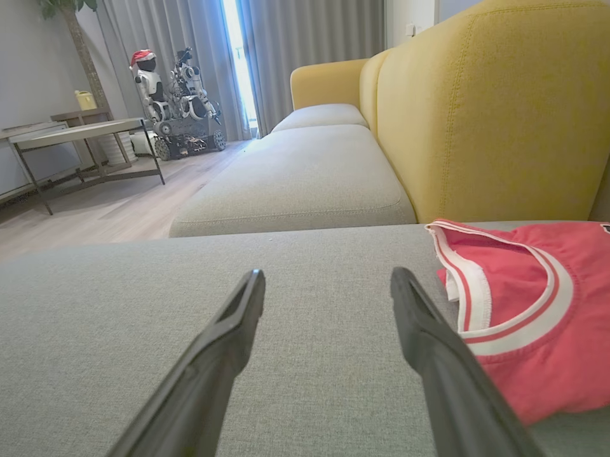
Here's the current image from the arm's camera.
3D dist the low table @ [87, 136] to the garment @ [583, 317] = 97.0 in
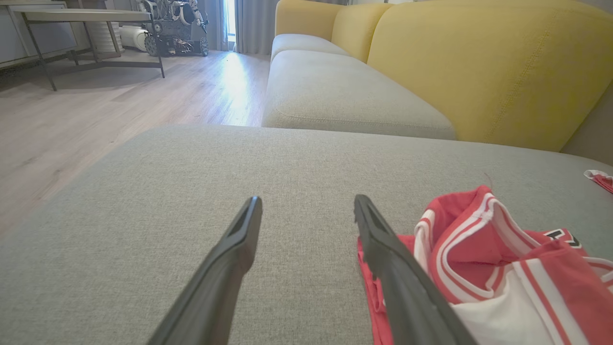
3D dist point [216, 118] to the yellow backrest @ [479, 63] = 48.7 in
